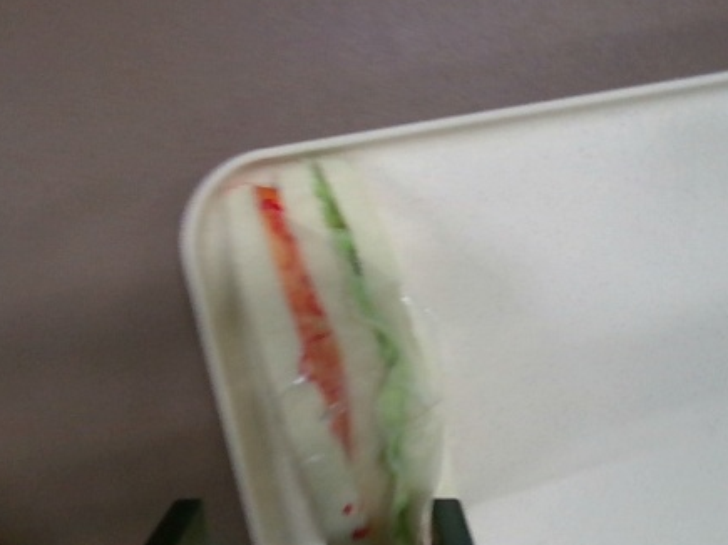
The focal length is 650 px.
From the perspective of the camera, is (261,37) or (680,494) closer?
(261,37)

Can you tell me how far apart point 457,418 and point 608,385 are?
2.48 inches

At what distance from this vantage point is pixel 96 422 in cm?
25.5

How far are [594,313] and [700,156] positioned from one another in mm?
71

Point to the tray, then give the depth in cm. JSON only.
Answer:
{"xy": [660, 320], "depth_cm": 25.3}

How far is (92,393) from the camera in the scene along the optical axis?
25.3 centimetres

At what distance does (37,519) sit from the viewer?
26.1 cm

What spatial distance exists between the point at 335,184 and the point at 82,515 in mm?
168

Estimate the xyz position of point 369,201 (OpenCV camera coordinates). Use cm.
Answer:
(0.2, -2.6, 24.2)

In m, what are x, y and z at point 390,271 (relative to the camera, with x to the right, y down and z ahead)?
(0.010, 0.000, 0.245)

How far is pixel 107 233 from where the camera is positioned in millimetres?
244

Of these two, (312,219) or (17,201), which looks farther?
(17,201)

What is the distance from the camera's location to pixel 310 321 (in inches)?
7.41

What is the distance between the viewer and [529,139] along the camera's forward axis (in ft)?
0.79

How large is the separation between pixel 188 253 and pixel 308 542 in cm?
12.6

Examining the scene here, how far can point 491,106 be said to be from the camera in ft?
0.79

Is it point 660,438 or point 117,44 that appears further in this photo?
point 660,438

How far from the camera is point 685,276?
0.25 meters
